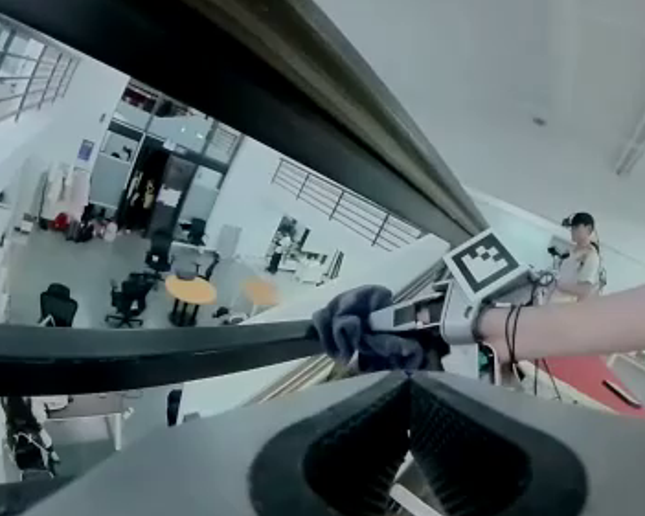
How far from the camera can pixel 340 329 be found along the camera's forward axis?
34.5 centimetres

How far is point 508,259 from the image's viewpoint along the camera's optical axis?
9.09 inches

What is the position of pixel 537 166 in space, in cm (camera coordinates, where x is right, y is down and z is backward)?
(405.6, -177.2, -407.2)

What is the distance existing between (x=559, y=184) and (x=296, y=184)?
7.009 m

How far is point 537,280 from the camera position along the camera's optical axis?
23.8 cm

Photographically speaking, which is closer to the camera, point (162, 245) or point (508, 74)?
point (508, 74)

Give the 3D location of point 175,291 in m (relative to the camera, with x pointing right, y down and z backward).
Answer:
(-2.850, 0.653, -5.411)

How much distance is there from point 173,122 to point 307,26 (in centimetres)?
897.8

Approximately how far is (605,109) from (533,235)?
2.756 meters

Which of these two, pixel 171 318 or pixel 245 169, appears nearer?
pixel 171 318

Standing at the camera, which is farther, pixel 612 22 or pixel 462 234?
pixel 612 22

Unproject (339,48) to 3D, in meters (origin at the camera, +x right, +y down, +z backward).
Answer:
(0.003, -0.129, -0.147)

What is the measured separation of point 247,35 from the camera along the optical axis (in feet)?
0.397

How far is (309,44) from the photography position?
136 millimetres

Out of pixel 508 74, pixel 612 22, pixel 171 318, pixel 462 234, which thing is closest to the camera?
pixel 462 234

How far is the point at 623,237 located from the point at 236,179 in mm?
10019

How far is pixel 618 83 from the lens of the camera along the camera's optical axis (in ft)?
5.684

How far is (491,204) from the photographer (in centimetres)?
488.3

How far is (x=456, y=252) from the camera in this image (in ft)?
0.887

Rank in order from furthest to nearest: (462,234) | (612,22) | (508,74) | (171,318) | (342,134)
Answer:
(171,318) > (508,74) > (612,22) > (462,234) > (342,134)

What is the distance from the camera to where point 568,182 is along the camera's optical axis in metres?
3.695

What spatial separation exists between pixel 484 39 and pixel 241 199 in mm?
7949

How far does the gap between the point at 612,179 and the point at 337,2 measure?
5802 millimetres
